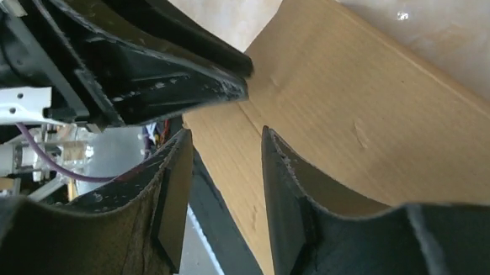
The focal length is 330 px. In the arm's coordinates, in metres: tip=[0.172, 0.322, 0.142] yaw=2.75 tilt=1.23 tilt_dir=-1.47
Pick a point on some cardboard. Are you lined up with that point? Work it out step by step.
Cardboard: pixel (379, 118)
Where the gripper would land if it went straight down: (314, 133)
Offset right in the picture ≈ 0.033 m
Offset up in the picture ≈ 0.008 m
Picture right, in the arm's axes = (cos(yaw), sin(yaw)) = (cos(2.75), sin(2.75)) = (-0.924, 0.382)
Picture up, in the arm's axes = (-sin(yaw), cos(yaw)) = (-0.382, -0.924)
Move = offset right × picture right + offset up × picture up = 0.033 × (-0.924, 0.382) + 0.008 × (-0.382, -0.924) = (-0.034, 0.005) m
New position = tip + move = (0.172, 0.322) + (-0.034, 0.005) = (0.138, 0.327) m
Length of the move = √((-0.034)² + 0.005²) = 0.034 m
Lined up (within 0.02 m)? 0.034 ≥ 0.02, so no
